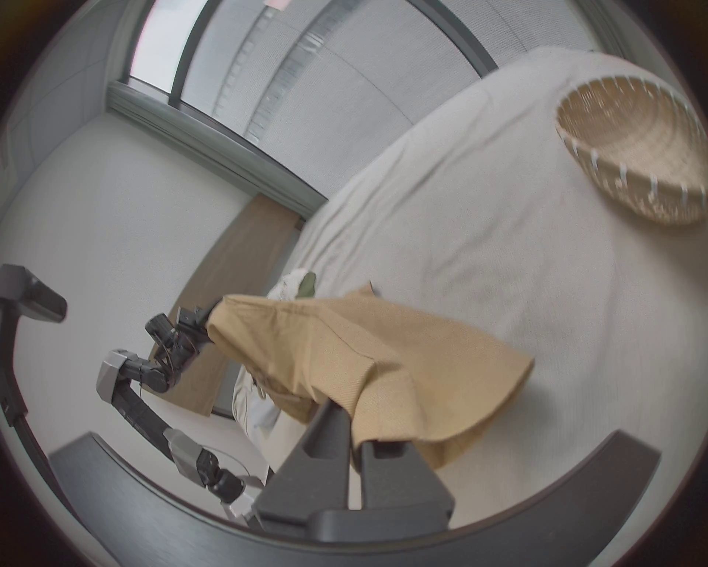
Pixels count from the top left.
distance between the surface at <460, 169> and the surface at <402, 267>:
0.264 m
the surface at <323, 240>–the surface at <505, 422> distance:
0.856 m
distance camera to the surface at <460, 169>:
0.347 m
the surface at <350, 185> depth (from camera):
1.113 m
